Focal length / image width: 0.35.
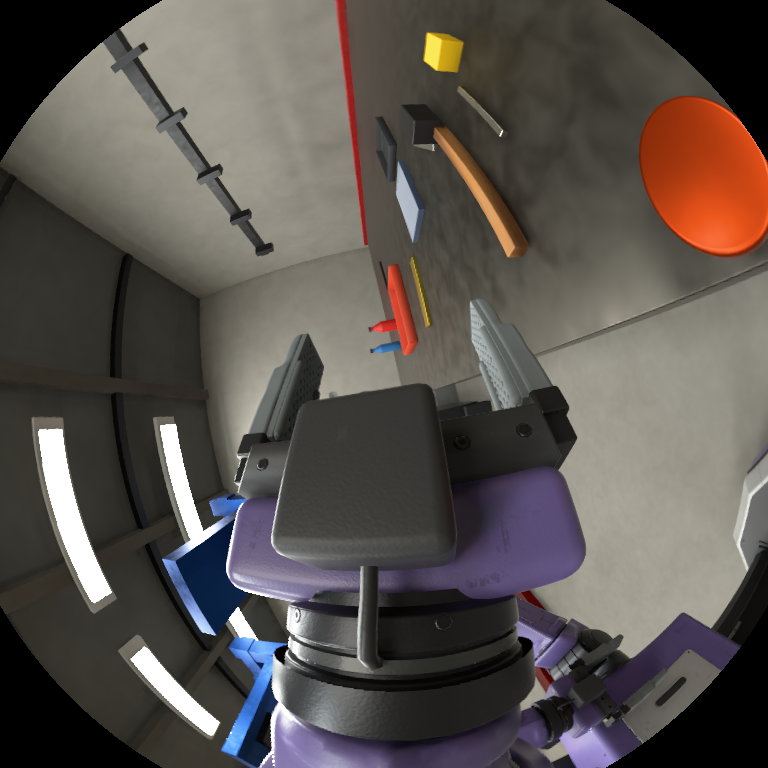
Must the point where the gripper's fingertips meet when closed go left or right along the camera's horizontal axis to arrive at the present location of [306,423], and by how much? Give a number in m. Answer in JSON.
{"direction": "left", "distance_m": 0.021}

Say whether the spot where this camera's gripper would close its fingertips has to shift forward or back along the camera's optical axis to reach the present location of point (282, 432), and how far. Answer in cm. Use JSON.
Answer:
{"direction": "back", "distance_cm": 5.3}

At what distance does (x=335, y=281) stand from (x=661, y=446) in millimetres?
4648

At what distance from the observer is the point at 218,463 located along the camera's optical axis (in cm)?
406.0

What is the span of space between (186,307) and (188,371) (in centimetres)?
122.8

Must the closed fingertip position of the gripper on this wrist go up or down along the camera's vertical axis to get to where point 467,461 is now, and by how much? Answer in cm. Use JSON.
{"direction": "down", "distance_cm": 4.9}

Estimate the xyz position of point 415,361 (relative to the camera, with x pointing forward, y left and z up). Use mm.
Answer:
(1370, -163, 116)

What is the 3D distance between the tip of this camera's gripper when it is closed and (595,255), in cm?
20.0

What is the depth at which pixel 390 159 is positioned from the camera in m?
0.66

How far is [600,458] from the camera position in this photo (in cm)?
115.4

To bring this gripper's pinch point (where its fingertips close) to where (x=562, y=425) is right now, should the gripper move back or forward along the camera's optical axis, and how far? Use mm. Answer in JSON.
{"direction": "back", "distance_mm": 83}

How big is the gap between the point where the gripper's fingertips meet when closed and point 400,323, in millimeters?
1316

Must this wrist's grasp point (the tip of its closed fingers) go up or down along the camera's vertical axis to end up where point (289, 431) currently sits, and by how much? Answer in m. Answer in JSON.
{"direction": "down", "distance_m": 0.050}

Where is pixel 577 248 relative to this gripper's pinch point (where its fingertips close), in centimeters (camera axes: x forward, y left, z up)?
(2.7, -17.8, 9.9)

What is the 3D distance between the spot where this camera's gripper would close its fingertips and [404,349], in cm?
128.0

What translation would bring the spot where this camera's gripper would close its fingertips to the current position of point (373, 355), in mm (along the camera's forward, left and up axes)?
(4063, 171, 423)

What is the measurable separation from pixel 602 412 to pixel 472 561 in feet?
5.25

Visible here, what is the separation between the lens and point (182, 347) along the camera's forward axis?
12.031ft

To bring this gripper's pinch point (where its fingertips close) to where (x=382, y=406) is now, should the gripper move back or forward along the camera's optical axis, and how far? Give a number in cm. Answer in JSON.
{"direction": "back", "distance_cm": 10.2}

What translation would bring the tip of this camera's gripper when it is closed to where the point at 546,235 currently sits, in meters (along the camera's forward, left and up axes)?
(0.064, -0.170, 0.131)
